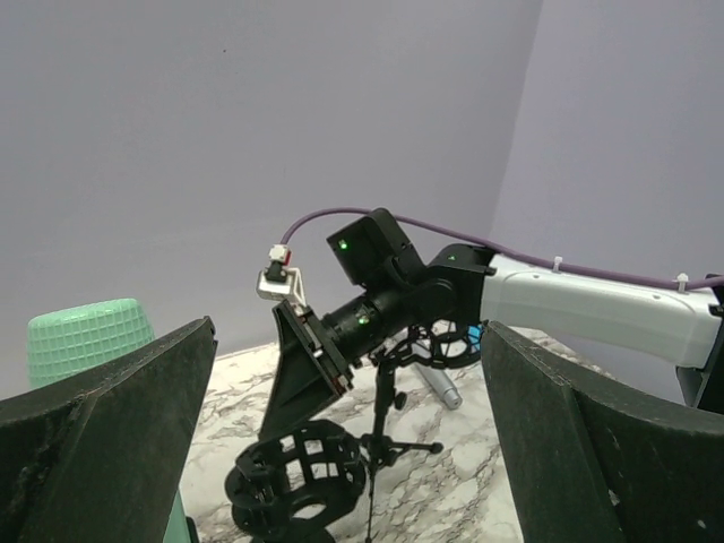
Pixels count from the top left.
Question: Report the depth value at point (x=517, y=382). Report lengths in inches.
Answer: 4.5 in

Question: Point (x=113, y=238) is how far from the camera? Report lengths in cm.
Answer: 61.7 cm

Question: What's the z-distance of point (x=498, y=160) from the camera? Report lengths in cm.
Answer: 98.3 cm

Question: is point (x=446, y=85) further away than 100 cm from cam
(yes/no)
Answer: no

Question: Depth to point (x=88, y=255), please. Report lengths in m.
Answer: 0.608 m

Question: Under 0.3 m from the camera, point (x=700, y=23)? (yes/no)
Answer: no

